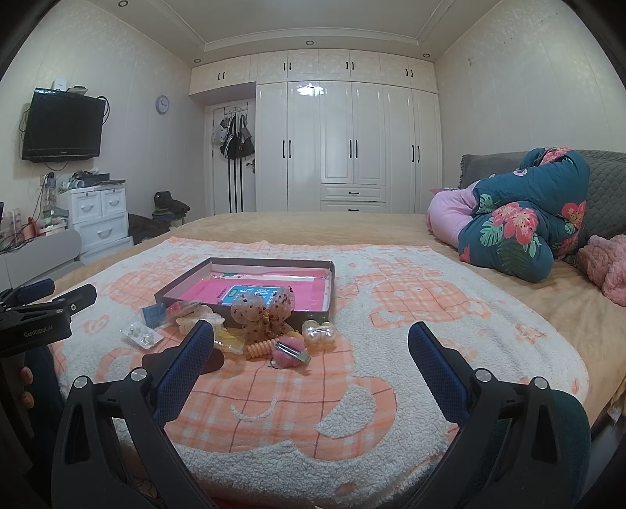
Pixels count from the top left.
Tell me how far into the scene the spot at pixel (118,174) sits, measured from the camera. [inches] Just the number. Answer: 62.5
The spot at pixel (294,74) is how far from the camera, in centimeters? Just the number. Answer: 238.6
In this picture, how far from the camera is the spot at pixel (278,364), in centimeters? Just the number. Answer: 26.5
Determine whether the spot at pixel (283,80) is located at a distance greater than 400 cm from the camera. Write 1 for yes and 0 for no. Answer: 0
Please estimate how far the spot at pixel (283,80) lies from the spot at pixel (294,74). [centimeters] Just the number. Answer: 16.1
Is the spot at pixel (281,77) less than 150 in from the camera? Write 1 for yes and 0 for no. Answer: 1
